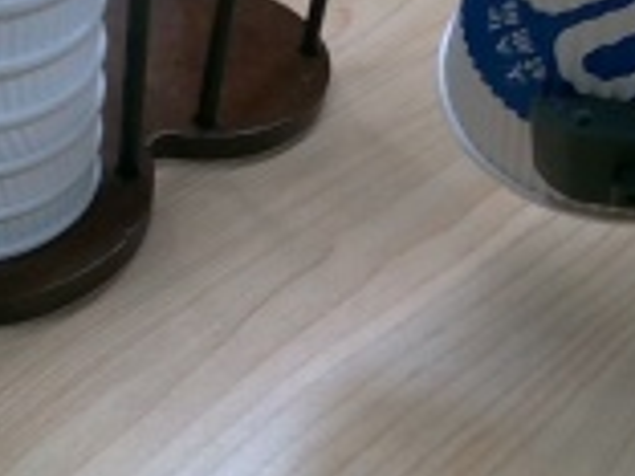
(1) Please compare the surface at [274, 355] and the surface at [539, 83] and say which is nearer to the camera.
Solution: surface at [539, 83]
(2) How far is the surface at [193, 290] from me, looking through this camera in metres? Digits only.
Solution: 0.263
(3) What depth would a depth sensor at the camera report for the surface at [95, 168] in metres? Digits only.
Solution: 0.263
